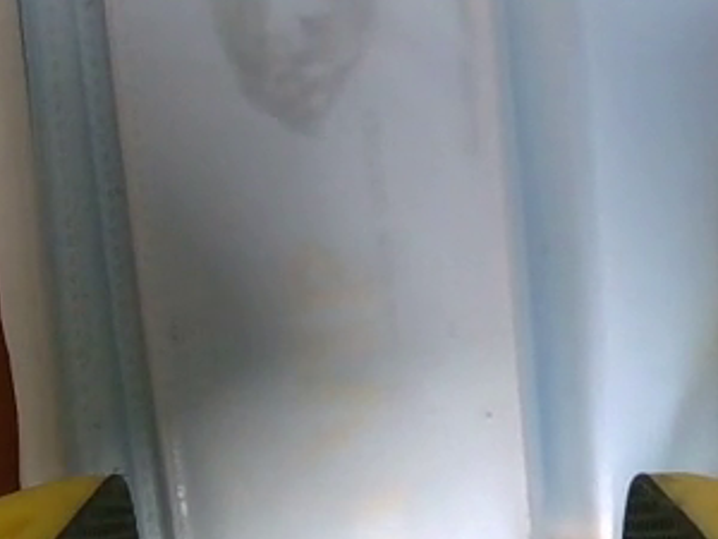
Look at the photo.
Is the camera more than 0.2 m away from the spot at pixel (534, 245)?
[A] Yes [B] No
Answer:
B
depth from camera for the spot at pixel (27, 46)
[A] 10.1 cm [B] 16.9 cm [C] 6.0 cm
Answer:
A
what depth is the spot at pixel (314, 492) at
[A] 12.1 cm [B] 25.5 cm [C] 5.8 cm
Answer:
A
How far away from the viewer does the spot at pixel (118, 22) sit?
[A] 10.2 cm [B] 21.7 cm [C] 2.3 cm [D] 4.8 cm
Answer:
A
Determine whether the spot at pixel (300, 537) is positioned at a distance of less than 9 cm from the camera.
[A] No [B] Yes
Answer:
A
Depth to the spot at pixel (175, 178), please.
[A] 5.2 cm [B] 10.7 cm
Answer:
B
